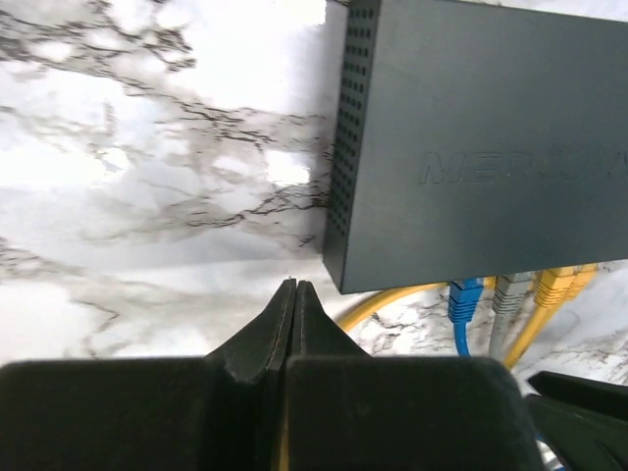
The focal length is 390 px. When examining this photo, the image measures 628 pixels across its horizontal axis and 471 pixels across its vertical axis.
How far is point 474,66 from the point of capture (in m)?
0.116

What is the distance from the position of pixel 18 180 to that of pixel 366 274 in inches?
4.76

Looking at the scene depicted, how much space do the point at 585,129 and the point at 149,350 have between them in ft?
0.652

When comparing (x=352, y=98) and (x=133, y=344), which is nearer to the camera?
(x=352, y=98)

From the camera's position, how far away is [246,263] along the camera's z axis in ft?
0.529

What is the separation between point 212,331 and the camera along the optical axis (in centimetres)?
17.5

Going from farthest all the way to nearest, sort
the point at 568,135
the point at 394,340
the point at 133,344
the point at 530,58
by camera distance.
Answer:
the point at 394,340
the point at 133,344
the point at 568,135
the point at 530,58

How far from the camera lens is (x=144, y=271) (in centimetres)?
15.0

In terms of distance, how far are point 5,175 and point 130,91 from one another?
4.8 cm

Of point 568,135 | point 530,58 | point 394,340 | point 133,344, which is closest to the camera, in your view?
point 530,58

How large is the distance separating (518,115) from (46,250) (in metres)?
0.171

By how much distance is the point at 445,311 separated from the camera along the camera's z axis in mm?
214

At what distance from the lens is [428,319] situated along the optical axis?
213 mm

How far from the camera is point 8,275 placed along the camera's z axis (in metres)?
0.136

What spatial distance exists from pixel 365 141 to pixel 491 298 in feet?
0.478

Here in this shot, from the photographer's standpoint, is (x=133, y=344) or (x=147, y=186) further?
(x=133, y=344)

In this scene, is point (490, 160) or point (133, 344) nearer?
point (490, 160)

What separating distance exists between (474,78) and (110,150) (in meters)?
0.118

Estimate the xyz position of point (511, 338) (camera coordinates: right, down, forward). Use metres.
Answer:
(0.126, 0.063, 0.247)

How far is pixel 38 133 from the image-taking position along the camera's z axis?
0.380ft

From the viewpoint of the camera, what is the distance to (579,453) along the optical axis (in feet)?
0.647

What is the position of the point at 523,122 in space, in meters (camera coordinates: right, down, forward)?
(0.071, -0.041, 0.132)

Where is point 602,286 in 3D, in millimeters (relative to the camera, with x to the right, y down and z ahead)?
(185, 30, 245)
